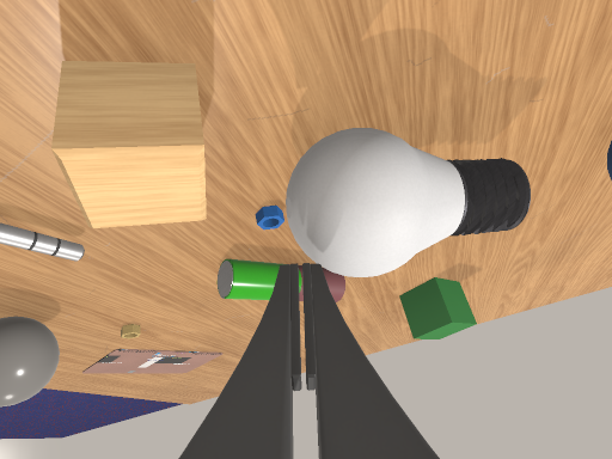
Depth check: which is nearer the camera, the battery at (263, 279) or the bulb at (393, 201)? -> the bulb
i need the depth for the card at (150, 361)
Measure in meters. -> approx. 0.307 meters
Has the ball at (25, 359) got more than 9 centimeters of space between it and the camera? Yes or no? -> yes
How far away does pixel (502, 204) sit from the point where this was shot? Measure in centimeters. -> approx. 13.3 centimeters
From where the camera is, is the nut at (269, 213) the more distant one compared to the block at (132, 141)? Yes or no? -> yes
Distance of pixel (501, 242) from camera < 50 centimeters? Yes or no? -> yes
